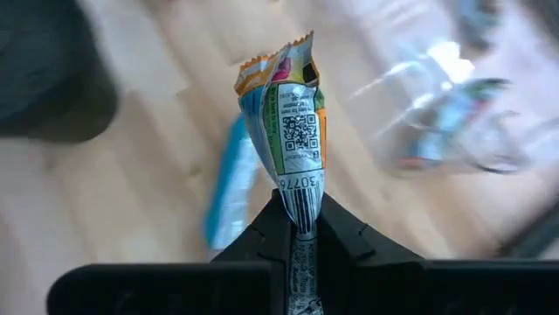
Estimate depth: the surface at [258, 163]. Measure in meters. Round it.
0.26
Estimate depth: the surface at [90, 29]. Measure in meters. Round it.
0.27
Estimate depth: the multicoloured bar located at [288, 114]. Measure in meters. Round it.
0.08
Estimate depth: the surface at [109, 43]. Measure in meters. Round it.
0.27
Estimate depth: the surface at [355, 208]. Measure in meters. Round it.
0.26
Estimate depth: the surface at [60, 210]. Measure in meters. Round it.
0.23
Find the distance between the surface at [371, 145] and the camera. Measure in meters. Round it.
0.27
Depth estimate for the surface at [399, 158], please. Measure in meters. Round it.
0.27
